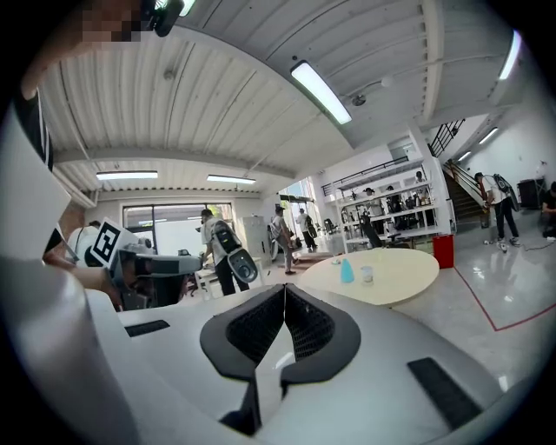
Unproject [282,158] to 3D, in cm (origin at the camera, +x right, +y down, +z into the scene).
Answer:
(-3.5, -156.8, 305.7)

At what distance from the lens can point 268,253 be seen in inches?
184.72

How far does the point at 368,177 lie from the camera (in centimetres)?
231.3

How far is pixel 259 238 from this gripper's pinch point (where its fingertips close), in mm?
4528

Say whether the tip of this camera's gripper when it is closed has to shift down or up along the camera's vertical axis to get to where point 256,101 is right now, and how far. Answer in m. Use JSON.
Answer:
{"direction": "up", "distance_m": 1.673}

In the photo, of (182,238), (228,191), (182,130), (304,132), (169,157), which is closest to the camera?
(182,130)

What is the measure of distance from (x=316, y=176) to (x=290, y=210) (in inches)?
87.85

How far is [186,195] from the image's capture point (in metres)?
3.404

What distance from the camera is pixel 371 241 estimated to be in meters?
1.833

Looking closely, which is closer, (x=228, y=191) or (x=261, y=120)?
(x=261, y=120)

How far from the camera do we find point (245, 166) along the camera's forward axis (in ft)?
9.250

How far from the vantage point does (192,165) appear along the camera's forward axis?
96.36 inches

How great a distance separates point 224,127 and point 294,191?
172.70 inches

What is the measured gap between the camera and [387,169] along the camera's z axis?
196.9 cm

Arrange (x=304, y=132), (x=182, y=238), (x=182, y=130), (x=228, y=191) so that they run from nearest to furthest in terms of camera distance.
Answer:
(x=182, y=130)
(x=304, y=132)
(x=182, y=238)
(x=228, y=191)

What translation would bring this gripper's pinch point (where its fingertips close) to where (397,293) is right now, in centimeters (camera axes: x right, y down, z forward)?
(51.9, 26.9, 33.4)

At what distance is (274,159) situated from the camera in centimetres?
302.9

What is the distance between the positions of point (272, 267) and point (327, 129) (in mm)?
4085

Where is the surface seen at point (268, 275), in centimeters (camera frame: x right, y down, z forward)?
(-43.2, 149.4, 354.6)

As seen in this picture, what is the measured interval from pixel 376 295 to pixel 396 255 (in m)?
0.625

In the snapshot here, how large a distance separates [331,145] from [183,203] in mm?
4556

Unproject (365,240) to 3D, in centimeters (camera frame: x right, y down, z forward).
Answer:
(161.2, 36.1, 236.7)

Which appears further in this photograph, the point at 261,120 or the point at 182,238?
the point at 182,238

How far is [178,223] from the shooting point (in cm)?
347.4

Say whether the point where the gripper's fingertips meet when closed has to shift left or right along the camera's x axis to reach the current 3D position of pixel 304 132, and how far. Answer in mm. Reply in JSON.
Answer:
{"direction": "right", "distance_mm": 393}

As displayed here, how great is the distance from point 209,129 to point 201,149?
1.685 ft

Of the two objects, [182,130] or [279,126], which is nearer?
[182,130]
